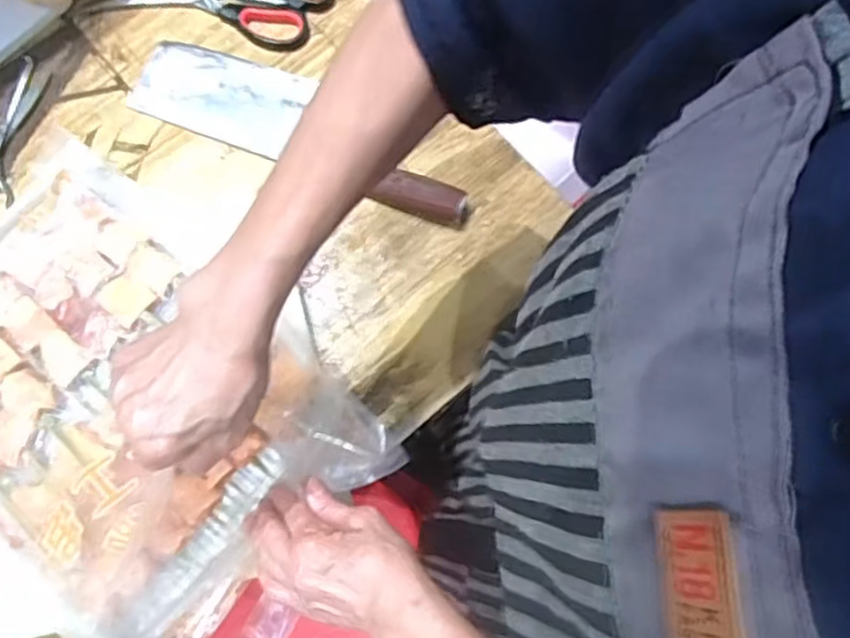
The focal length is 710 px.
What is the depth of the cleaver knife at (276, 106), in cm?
63.1
